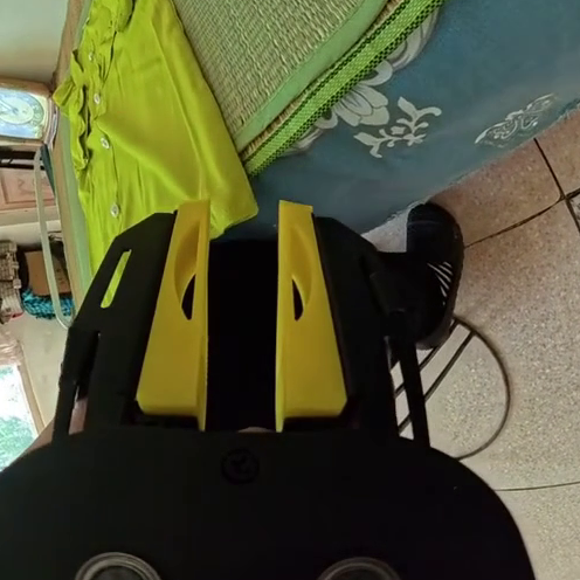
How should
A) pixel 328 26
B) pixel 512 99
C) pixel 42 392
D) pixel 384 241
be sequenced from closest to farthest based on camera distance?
pixel 328 26
pixel 512 99
pixel 384 241
pixel 42 392

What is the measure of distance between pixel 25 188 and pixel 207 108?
262.3 centimetres

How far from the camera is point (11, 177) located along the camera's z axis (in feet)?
5.371

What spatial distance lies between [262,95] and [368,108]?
79 millimetres

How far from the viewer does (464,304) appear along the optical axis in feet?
2.535

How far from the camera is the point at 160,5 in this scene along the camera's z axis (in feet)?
0.885

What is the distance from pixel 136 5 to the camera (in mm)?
338

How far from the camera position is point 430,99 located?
181 mm

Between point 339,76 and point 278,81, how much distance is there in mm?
52

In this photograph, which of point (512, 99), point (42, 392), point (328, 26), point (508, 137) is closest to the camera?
point (328, 26)

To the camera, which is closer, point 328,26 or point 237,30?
point 328,26

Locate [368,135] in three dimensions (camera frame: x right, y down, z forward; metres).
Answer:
(0.060, -0.109, 0.215)

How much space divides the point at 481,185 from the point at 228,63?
0.659 meters

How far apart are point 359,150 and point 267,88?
83mm

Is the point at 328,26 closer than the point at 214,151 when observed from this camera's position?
Yes

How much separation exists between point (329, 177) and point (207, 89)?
5.35 inches

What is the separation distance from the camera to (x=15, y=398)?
285.7 centimetres

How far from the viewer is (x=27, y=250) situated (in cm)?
252.7

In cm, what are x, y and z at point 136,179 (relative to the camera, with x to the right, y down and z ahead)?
(-23.1, -16.1, 43.2)

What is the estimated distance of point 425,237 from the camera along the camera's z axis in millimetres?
698

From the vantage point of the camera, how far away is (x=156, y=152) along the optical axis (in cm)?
32.8

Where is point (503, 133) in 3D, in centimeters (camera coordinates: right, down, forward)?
(23.4, -14.8, 28.1)

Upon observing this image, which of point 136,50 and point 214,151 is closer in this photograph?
point 214,151
